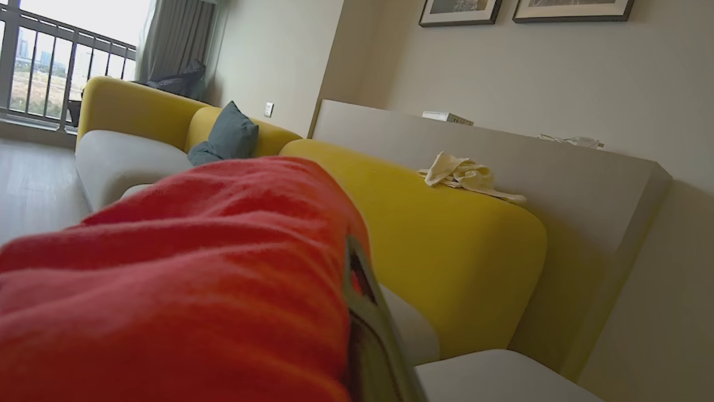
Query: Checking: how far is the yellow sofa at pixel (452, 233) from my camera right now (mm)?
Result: Approximately 1001 millimetres.
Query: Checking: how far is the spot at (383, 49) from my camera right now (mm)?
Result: Approximately 2116 millimetres.
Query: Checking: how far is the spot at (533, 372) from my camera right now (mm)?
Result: Approximately 825 millimetres.
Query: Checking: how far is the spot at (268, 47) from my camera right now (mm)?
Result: Approximately 2482 millimetres.
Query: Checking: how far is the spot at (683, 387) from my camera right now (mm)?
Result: Approximately 1071 millimetres.
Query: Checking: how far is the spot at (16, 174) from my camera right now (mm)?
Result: Approximately 1989 millimetres.
